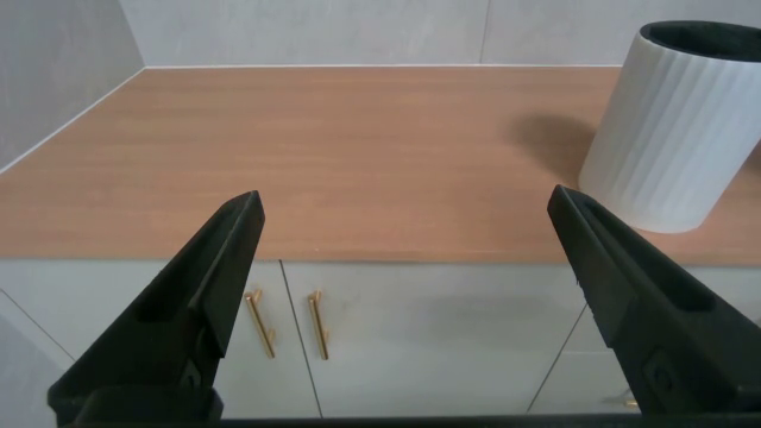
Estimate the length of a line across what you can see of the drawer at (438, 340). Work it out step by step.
True span ≈ 39.7 cm
Endpoints: (303, 340), (564, 340)
Span in the image = 564 - 303 = 261 px
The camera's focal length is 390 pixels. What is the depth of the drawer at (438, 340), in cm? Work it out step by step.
Depth = focal length × true span / span in the image = 390 × 39.7 / 261 = 59.3 cm
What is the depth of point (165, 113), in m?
0.72
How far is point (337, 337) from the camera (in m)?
0.59
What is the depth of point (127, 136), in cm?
65.8
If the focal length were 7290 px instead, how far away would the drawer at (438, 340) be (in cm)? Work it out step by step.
Depth = focal length × true span / span in the image = 7290 × 39.7 / 261 = 1108.9 cm
